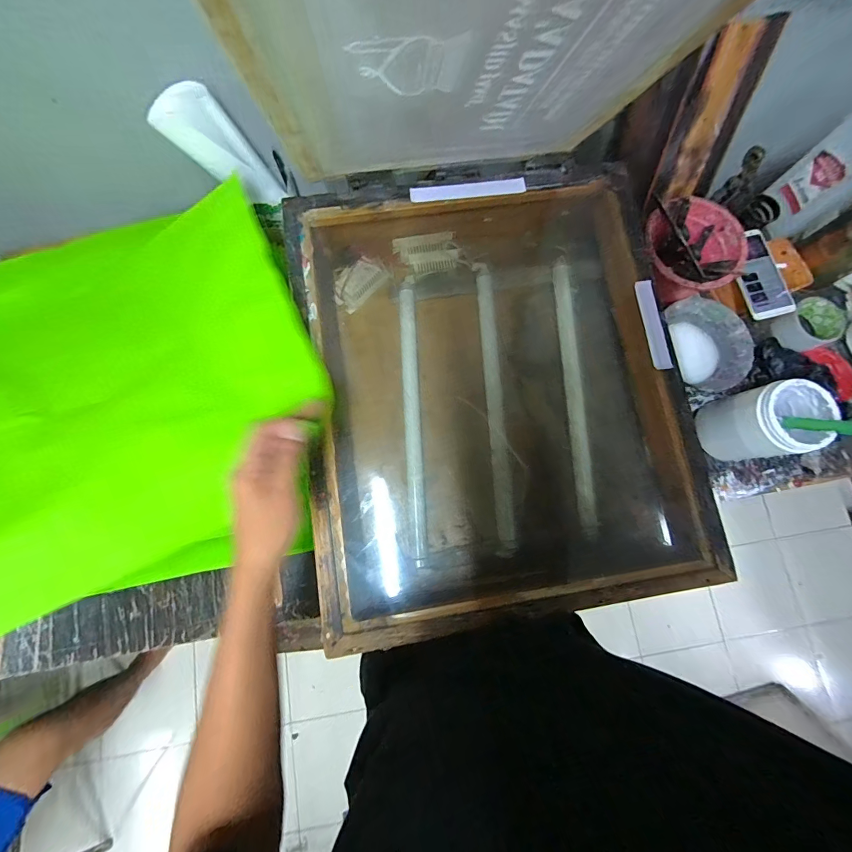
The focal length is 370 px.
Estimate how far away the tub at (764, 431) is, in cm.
55.1
